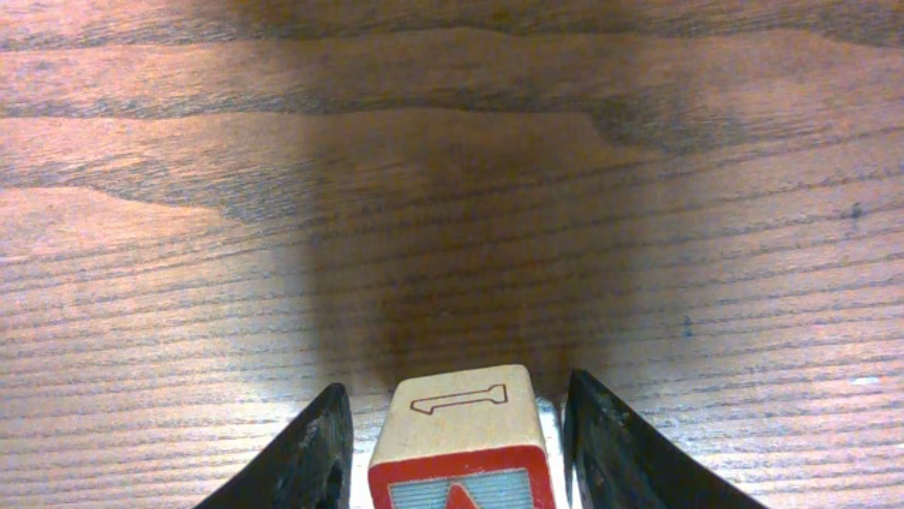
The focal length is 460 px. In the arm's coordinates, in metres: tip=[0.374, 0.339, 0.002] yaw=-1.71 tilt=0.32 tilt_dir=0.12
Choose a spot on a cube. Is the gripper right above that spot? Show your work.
Cube: pixel (459, 453)
Where the gripper would land: (446, 420)
Gap right in the image ≈ 0.004 m
Gap up in the image ≈ 0.006 m (measured in the arm's xy plane; from this camera angle, the point appears below the landing spot)
Image right, in the arm's axes = (cos(yaw), sin(yaw)) = (cos(-1.71), sin(-1.71)) = (-0.139, -0.990)
Image up, in the arm's axes = (-sin(yaw), cos(yaw)) = (0.990, -0.139)
Move = gap right × image right + gap up × image up = 0.004 × (-0.139, -0.990) + 0.006 × (0.990, -0.139) = (0.005, -0.005) m
Target = tip + move = (0.374, 0.339) + (0.005, -0.005) = (0.379, 0.334) m
Distance to move = √(0.005² + (-0.005)²) = 0.007 m
Lined up (within 0.02 m)? 0.007 < 0.02, so yes
